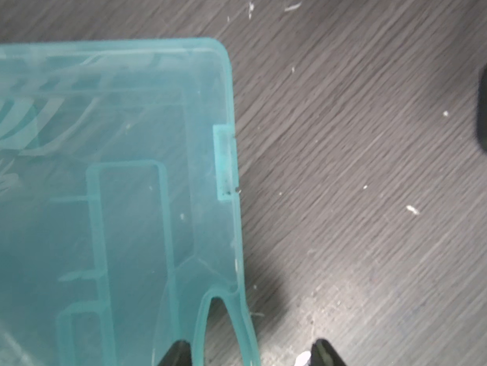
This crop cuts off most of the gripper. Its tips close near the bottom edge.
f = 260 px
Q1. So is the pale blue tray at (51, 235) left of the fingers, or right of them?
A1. Left.

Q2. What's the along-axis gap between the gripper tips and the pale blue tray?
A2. About 0.029 m.

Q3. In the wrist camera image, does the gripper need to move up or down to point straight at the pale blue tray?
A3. Up.

